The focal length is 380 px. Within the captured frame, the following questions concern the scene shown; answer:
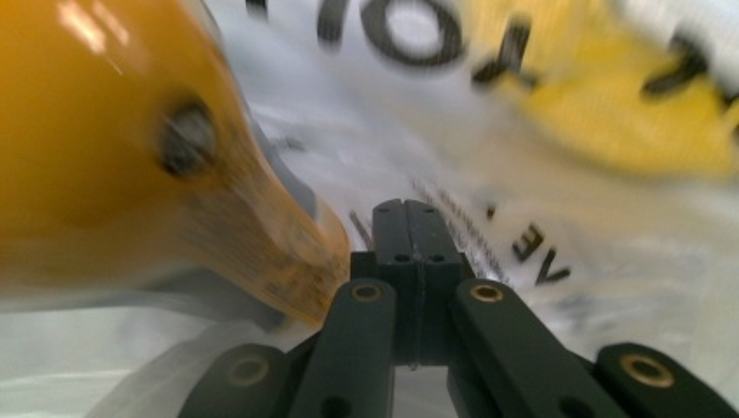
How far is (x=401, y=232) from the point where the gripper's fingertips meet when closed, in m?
0.018

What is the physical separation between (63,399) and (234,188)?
0.151 meters

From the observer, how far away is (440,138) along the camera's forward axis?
162 millimetres

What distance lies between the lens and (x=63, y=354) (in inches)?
6.09

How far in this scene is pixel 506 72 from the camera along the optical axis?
167mm

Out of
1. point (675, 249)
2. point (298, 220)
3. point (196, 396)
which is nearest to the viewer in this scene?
point (196, 396)

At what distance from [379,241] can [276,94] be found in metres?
0.124

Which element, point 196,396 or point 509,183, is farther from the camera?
point 509,183

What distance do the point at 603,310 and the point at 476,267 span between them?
0.045 meters

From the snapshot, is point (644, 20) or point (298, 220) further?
point (644, 20)

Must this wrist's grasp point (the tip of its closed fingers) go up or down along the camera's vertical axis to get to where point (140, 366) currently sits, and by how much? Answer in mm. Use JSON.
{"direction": "down", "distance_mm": 54}

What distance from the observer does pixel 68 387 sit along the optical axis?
0.149 m

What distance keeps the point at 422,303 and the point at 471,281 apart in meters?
0.012

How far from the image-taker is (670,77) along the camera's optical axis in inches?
6.10

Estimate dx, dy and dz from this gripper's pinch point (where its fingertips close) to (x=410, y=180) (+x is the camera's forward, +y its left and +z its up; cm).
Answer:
(4.5, -0.9, 2.1)

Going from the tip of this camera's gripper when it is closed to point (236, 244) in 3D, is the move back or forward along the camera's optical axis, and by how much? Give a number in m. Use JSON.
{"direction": "back", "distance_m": 0.040}

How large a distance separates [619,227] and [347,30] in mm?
151

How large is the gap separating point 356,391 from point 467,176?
4.68 inches

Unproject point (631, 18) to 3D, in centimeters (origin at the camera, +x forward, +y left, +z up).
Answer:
(16.8, -11.8, 8.6)

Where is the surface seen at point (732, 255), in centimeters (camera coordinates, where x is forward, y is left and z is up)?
(13.0, -12.6, -1.6)

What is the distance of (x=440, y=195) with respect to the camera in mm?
153

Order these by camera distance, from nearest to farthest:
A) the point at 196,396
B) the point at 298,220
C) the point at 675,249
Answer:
the point at 196,396 < the point at 298,220 < the point at 675,249

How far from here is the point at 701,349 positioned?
122 mm

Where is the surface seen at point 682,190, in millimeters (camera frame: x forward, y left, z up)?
(140, -117, 7)

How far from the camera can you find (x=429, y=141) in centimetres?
16.2

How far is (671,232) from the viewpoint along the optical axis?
136mm
